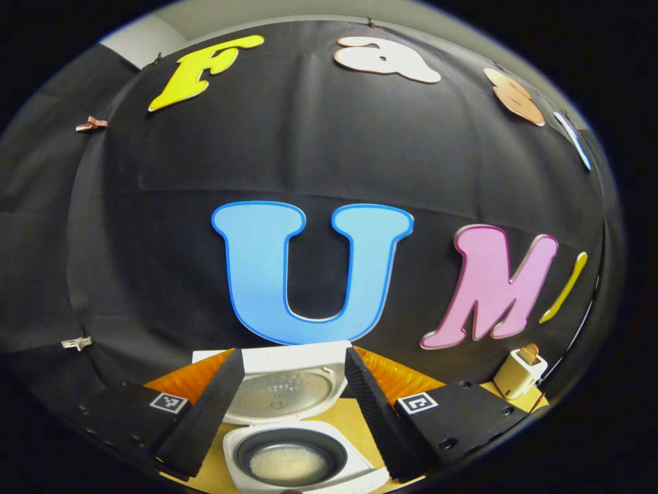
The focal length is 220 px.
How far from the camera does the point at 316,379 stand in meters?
0.262

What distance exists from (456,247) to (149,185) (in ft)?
1.984

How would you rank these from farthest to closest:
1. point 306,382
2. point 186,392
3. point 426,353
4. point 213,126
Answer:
point 426,353
point 213,126
point 306,382
point 186,392

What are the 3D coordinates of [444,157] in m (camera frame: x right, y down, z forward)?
(0.203, -0.170, 0.309)

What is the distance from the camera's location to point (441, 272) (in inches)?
13.84

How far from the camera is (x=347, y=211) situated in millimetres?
331

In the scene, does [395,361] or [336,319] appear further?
[395,361]

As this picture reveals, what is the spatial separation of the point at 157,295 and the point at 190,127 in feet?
1.385

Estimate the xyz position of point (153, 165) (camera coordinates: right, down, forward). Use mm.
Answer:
(-352, -200, 315)

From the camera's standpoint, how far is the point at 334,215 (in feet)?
1.089

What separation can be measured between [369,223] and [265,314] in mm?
257

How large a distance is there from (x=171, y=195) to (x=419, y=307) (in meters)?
0.524

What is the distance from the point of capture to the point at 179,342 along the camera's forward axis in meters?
0.408

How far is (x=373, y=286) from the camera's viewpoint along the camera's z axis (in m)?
0.359

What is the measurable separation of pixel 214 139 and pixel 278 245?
252mm

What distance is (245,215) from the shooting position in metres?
0.335

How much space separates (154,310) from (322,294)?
415mm

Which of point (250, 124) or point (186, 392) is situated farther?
point (250, 124)

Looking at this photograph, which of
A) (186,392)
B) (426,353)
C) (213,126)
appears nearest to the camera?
(186,392)

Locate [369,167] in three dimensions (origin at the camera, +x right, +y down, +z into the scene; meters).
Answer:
(0.066, -0.140, 0.319)

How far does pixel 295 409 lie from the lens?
270 millimetres

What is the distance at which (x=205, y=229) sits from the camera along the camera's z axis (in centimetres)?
34.2

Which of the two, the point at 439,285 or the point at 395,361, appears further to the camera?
the point at 395,361
